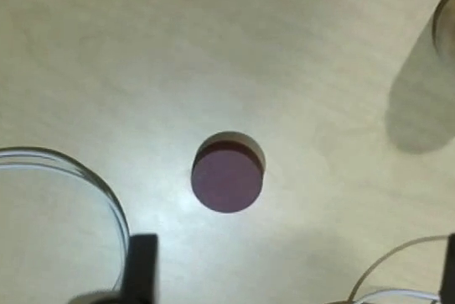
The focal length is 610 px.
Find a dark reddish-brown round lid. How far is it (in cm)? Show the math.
Position in the image: (227, 168)
Endpoints: (223, 212), (232, 132)
Span in pixels = √((232 − 223)² + (212 − 132)²) = 81 px
True span ≈ 4.5 cm
Distance from the camera = focal length × true span / span in pixels = 610 × 4.5 / 81 = 33.9 cm
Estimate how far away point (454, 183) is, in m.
0.341
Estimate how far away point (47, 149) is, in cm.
35.4
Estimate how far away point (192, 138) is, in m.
0.343
